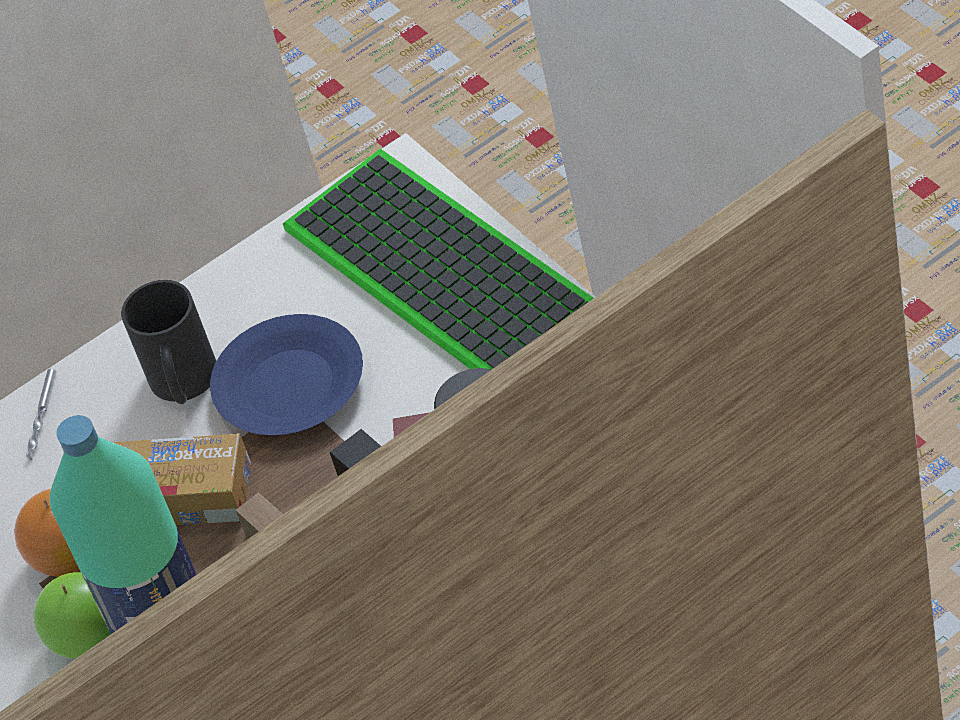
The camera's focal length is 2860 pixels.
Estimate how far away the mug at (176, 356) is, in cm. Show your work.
Physical span ≈ 11.6 cm
Edge pixels: (146, 283), (193, 397)
Span in pixels = √((193 − 146)² + (397 − 283)²) = 123 px
Depth = focal length × physical span ÷ span in pixels = 2860 × 11.6 ÷ 123 = 269.7 cm
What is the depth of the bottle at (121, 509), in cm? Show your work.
Physical span ≈ 8.7 cm
Edge pixels: (64, 537), (160, 491)
Span in pixels = √((160 − 64)² + (537 − 491)²) = 106 px
Depth = focal length × physical span ÷ span in pixels = 2860 × 8.7 ÷ 106 = 234.7 cm
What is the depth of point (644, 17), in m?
2.680
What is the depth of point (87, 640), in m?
2.478
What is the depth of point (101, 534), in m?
2.310
